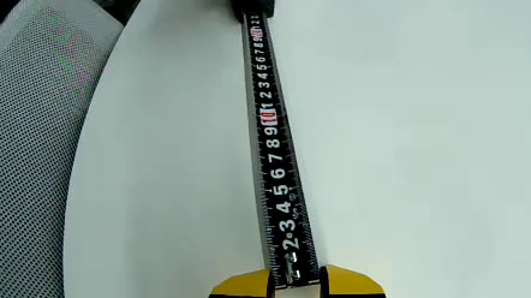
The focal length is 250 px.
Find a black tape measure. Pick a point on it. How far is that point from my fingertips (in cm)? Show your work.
Where the fingertips would meet: pixel (306, 259), depth ≈ 12.5 cm
Black tape measure: pixel (293, 264), depth ≈ 11.4 cm
Ahead = object depth - fingertip depth = 11.4 - 12.5 = -1.1 cm
Right of the fingertips ≈ -0.7 cm
Down from the fingertips ≈ -0.2 cm
Distance = √(ahead² + right² + down²) = √((-1.1)² + (-0.7)² + (-0.2)²) = 1.3 cm
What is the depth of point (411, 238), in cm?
12.8
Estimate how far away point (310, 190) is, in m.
0.145
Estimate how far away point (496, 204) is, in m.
0.130
